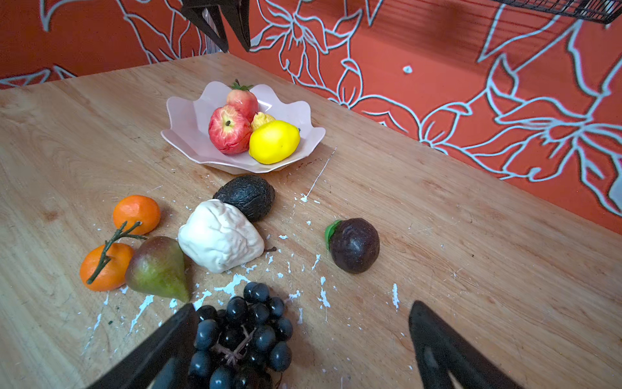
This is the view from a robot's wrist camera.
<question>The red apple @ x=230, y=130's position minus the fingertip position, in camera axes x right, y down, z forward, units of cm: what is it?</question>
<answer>-12.0, -14.0, 25.7</answer>
